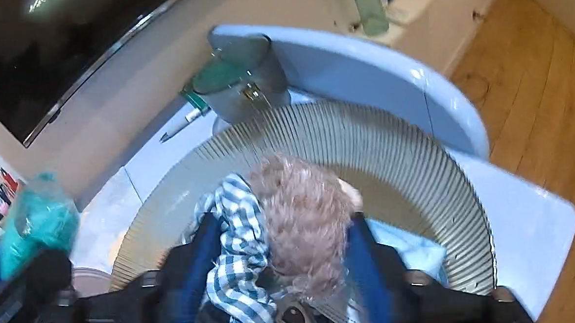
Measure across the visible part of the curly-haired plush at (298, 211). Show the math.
Physical size ≈ 4.1 cm
Edge pixels: (281, 274), (313, 163)
Size in pixels = √((313 − 281)² + (274 − 163)²) = 116 px
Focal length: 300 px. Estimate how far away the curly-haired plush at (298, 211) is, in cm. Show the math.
Depth = focal length × physical size / size in pixels = 300 × 4.1 / 116 = 10.6 cm
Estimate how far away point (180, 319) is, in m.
0.063
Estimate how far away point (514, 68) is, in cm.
113.0
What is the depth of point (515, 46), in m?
1.204
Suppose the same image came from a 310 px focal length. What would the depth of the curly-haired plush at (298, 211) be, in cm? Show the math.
Depth = focal length × physical size / size in pixels = 310 × 4.1 / 116 = 11.0 cm
